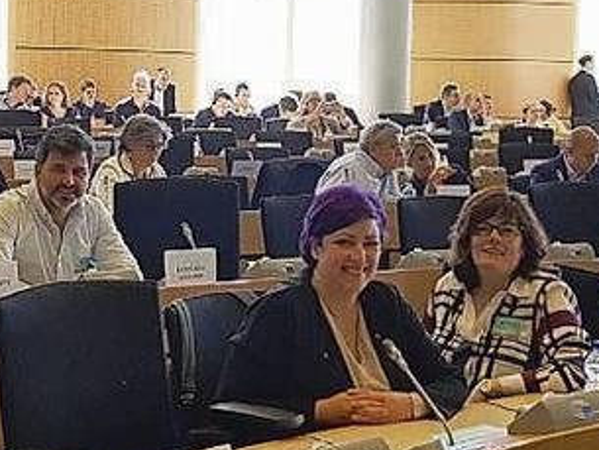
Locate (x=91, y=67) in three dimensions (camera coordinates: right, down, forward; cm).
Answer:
(-227, -172, 1957)

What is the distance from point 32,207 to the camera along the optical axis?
6.07m

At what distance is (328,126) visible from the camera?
14687 mm

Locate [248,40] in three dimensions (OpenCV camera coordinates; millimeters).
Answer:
(-621, -2236, 21847)

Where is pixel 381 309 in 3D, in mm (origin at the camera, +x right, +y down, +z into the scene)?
(208, 215, 4604)

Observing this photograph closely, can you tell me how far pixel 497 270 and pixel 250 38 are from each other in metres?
17.2

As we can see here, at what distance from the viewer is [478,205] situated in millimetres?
4925

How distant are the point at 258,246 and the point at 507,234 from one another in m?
3.64

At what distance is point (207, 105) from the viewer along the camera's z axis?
68.6 feet

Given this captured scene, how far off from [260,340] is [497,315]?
77 cm

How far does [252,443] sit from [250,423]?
6cm

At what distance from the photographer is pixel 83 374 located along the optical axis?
4104 mm

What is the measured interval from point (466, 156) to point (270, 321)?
9128 millimetres

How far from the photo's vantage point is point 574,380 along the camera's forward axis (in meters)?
4.80

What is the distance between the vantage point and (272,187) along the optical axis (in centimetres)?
951

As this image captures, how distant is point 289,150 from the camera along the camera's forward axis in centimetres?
1283

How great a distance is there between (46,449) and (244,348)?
2.24ft

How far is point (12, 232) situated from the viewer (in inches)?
236
